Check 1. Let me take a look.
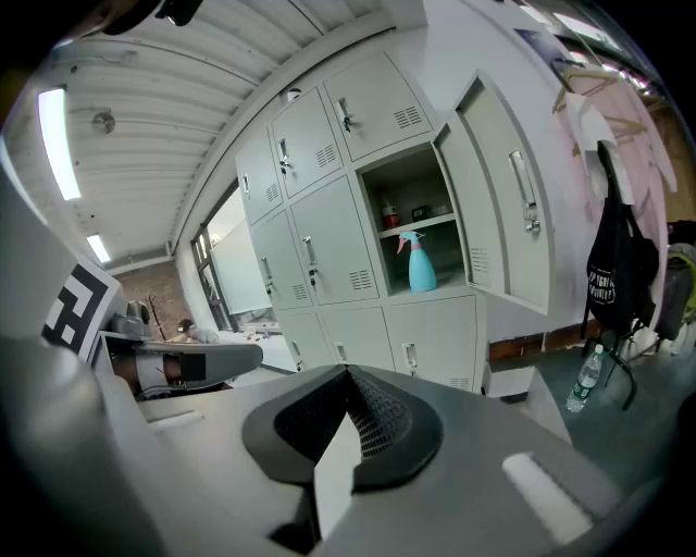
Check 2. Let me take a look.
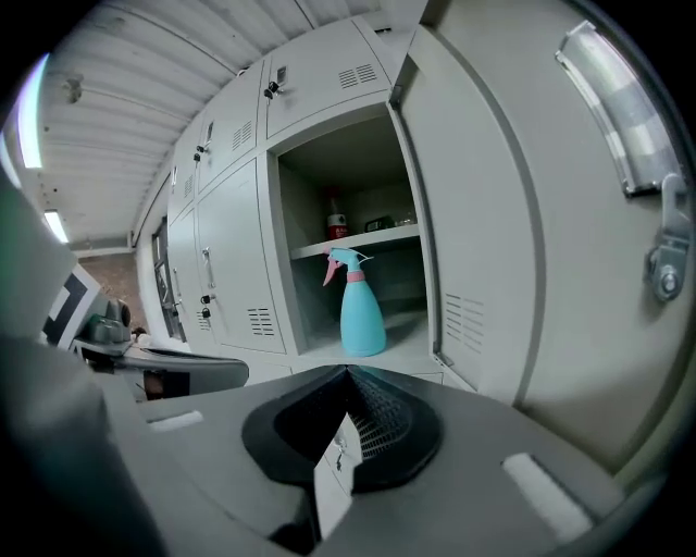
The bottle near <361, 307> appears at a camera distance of 10.8 in.
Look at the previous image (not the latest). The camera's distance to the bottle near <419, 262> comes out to 18.6 in.
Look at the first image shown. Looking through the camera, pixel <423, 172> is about 23.7 in away.
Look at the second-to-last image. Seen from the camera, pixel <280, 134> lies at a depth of 21.0 in.
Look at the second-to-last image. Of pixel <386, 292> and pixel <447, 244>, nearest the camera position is pixel <386, 292>.
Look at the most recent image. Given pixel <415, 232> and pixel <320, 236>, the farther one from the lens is pixel <320, 236>.
